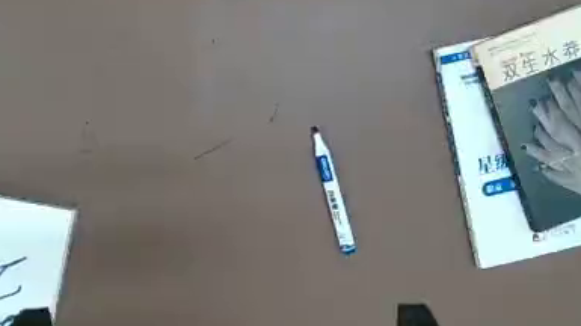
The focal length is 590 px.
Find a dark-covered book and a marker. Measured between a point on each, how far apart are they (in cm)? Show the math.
Dark-covered book: pixel (568, 79), depth ≈ 59.7 cm
Marker: pixel (323, 157), depth ≈ 60.6 cm
Difference across the image ≈ 26.3 cm
Depth difference = 60.6 - 59.7 = 0.9 cm
Distance = sqrt(difference across the image^2 + depth difference^2) = sqrt(26.3^2 + 0.9^2) = 26.3 cm
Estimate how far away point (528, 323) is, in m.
0.631
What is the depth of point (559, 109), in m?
0.599
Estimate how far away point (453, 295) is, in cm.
62.6
